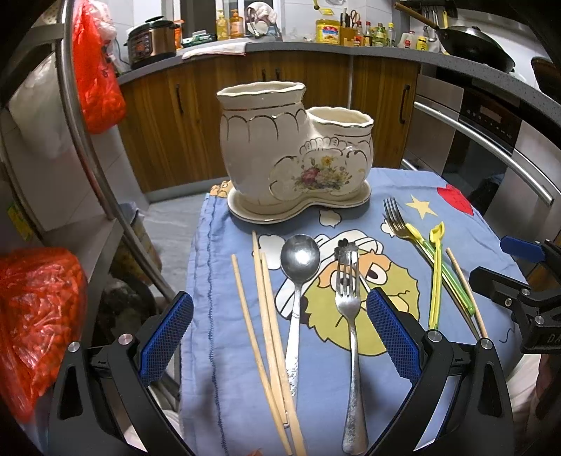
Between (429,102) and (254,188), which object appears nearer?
(254,188)

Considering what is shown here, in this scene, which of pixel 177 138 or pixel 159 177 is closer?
pixel 177 138

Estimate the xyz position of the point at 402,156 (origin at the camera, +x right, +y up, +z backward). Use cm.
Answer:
(45.0, 27.8, -67.0)

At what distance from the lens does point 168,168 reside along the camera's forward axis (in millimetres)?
1026

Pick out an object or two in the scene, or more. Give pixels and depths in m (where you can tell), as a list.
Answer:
- steel fork (351, 323): 0.167 m
- steel spoon (298, 281): 0.199 m
- blue cartoon cloth (327, 389): 0.128 m
- small flower-headed spoon (345, 246): 0.221 m
- cream boot-shaped ceramic holder (295, 158): 0.191 m
- cluttered counter (316, 46)

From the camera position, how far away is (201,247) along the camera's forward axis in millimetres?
225

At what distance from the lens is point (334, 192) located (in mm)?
244

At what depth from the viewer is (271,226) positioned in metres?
0.252

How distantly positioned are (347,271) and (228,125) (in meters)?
0.179

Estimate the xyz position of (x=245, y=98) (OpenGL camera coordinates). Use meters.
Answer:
(-0.028, 0.108, -0.149)

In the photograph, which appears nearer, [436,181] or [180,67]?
[436,181]

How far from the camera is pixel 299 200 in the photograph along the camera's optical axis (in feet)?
0.819

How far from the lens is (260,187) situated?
0.684 feet

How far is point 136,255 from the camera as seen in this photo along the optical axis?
0.436m

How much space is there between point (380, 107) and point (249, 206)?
804 mm

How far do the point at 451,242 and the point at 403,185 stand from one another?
0.414ft

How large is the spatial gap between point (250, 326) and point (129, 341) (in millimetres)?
118

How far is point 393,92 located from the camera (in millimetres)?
596
